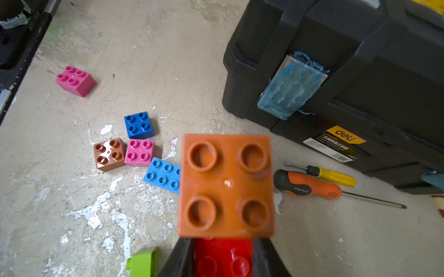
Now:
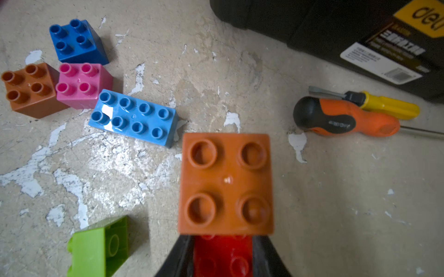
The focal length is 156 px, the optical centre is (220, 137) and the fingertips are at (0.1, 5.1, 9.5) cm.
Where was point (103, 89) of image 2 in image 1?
[154, 157]
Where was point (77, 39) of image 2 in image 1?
[142, 125]
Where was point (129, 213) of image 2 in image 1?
[159, 245]
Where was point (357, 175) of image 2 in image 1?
[317, 225]
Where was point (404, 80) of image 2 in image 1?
[344, 160]
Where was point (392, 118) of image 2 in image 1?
[336, 187]
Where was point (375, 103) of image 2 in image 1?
[326, 175]
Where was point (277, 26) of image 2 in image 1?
[263, 121]
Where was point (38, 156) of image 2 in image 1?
[101, 199]
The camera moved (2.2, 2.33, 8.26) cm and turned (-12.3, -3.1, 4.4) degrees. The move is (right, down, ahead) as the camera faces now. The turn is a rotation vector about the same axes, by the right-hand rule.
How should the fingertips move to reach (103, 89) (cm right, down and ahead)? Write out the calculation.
In image 1: (154, 157)
Lens distortion: small
Without the rotation = (154, 157) rotated by (12.3, 3.1, -4.4) degrees = (165, 128)
Disparity in x = 165 - 103 = 62 px
Pixels from centre = 165 - 220 = -55 px
Depth = (focal length * move right - pixels from centre * move ahead) / disparity = (156 * 2.2 - (-55) * 8.26) / 62 = (343.2 - (-454.3)) / 62 = 797.5 / 62 = 12.9 cm
Right of the camera: about -9.7 cm
Down from the camera: about -3.8 cm
From the fingertips = (right, down, depth) - fingertips = (-9.7, -3.8, 12.9) - (0.1, 5.1, 9.5) = (-9.8, -8.9, 3.4) cm
If I closed now, would that point be between the fingertips? no
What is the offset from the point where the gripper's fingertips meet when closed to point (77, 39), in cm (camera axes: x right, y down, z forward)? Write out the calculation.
In image 1: (142, 125)
Lens distortion: small
Without the rotation = (142, 125) rotated by (12.3, 3.1, -4.4) degrees = (148, 97)
Disparity in x = 148 - 77 = 71 px
Pixels from centre = 148 - 220 = -72 px
Depth = (focal length * move right - pixels from centre * move ahead) / disparity = (156 * 2.2 - (-72) * 8.26) / 71 = (343.2 - (-594.72)) / 71 = 937.92 / 71 = 13.2 cm
Right of the camera: about -12.1 cm
Down from the camera: about -7.8 cm
From the fingertips = (right, down, depth) - fingertips = (-12.1, -7.8, 13.2) - (0.1, 5.1, 9.5) = (-12.2, -12.9, 3.7) cm
If I closed now, would that point be between the fingertips? no
